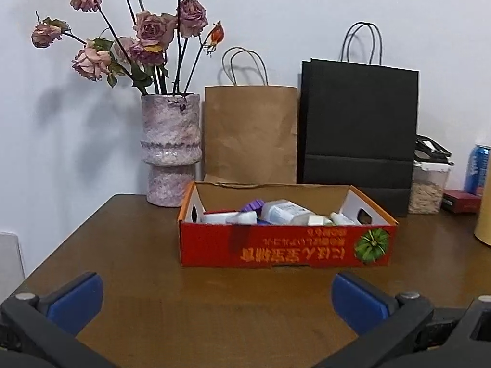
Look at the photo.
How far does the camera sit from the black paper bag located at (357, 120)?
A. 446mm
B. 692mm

B. 692mm

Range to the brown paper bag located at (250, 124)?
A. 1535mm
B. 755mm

B. 755mm

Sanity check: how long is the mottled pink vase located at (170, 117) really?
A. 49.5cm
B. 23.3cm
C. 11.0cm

B. 23.3cm

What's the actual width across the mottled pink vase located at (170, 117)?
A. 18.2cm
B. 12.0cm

B. 12.0cm

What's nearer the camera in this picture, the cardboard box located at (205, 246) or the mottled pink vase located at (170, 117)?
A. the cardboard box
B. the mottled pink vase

A. the cardboard box

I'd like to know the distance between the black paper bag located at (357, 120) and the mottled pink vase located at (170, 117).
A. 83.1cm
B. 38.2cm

B. 38.2cm

